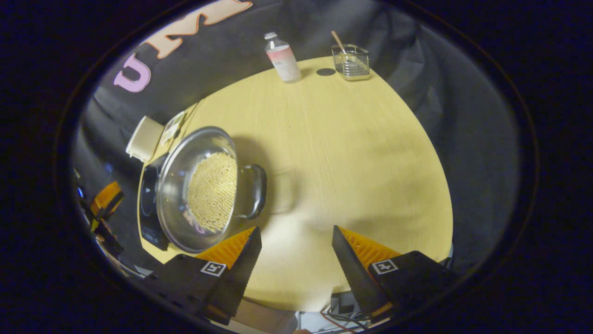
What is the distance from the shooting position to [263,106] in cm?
33.7

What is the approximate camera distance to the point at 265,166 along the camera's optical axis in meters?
0.267

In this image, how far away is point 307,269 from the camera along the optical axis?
0.180 meters

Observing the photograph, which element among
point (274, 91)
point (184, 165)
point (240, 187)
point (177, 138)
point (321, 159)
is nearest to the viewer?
point (240, 187)

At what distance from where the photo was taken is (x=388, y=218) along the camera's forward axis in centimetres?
18.0

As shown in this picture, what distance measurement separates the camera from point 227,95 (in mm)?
428

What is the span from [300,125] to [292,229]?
0.216 metres

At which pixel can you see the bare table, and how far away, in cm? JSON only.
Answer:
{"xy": [352, 153], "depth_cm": 23.4}

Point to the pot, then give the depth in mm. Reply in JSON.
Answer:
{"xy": [199, 187], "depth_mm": 290}

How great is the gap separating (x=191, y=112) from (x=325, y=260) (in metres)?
0.724

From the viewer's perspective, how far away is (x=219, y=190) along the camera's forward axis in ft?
0.889

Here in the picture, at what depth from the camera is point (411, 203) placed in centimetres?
17.7

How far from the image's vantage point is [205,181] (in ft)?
0.956

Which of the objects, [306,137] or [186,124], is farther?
[186,124]

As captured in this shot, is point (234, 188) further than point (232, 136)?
No

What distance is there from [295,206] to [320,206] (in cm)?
3.8

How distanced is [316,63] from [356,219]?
0.536 m

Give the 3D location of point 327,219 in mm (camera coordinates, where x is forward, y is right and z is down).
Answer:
(205, 45, 82)

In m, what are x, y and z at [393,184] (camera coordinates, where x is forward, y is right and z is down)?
(0.197, 0.152, 0.025)
